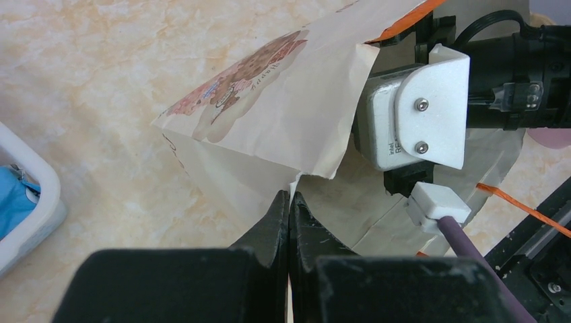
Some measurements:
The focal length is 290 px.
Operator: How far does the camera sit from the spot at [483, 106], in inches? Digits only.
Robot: 6.7
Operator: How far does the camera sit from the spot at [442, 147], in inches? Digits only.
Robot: 5.1
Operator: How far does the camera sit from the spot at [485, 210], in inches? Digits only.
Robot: 16.8
